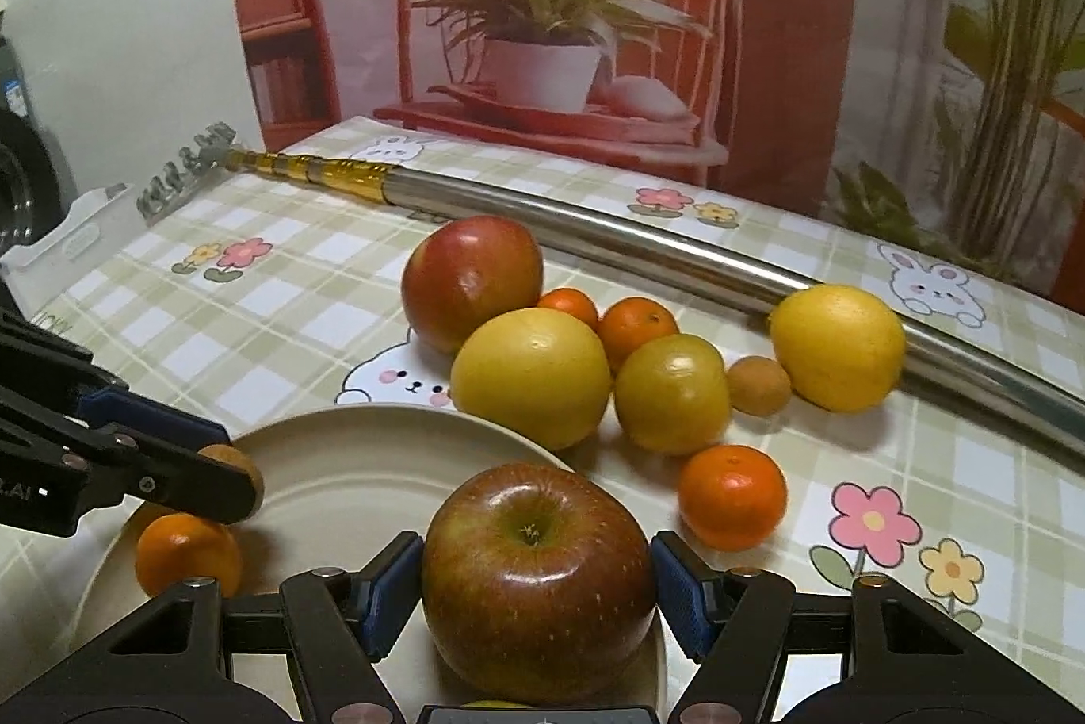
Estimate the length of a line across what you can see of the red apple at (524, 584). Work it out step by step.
Actual span ~ 5.2 cm
Edges: (422, 584), (655, 584)
Span in the image = 655 - 422 = 233 px
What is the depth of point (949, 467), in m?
0.216
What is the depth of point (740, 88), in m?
0.513
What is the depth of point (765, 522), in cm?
18.3
